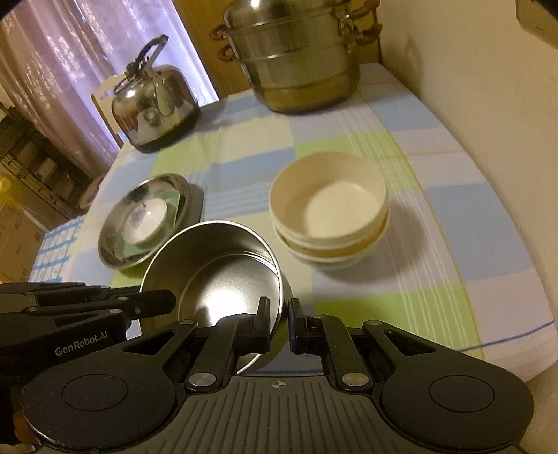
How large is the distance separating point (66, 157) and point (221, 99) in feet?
6.630

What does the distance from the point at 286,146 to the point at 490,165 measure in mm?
350

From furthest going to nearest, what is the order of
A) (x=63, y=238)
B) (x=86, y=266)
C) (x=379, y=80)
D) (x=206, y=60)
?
(x=63, y=238) > (x=206, y=60) > (x=379, y=80) > (x=86, y=266)

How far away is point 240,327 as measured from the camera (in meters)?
0.094

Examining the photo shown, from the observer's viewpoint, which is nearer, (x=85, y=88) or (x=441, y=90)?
(x=441, y=90)

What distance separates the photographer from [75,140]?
1.554 meters

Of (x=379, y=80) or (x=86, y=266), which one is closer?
(x=86, y=266)

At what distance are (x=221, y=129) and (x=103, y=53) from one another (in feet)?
4.606

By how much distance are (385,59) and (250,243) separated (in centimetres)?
70.7

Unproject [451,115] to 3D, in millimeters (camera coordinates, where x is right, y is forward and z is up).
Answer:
(312, 352, 226)

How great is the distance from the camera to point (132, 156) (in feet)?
2.133

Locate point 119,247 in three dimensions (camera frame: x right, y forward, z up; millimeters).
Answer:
(-296, 425, -11)

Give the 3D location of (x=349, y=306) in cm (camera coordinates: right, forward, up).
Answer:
(7.6, 26.5, -6.9)

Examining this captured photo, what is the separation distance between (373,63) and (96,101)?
5.592ft

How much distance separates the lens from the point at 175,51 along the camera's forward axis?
1.168 metres

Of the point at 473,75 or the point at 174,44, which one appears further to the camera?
the point at 174,44

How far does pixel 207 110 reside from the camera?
2.208 feet

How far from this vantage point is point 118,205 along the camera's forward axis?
46.2cm

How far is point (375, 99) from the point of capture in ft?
1.553

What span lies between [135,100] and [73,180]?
6.762 ft

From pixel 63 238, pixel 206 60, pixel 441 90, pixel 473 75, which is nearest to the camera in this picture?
pixel 473 75

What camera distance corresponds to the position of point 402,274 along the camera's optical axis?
0.266m

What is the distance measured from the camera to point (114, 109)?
522mm
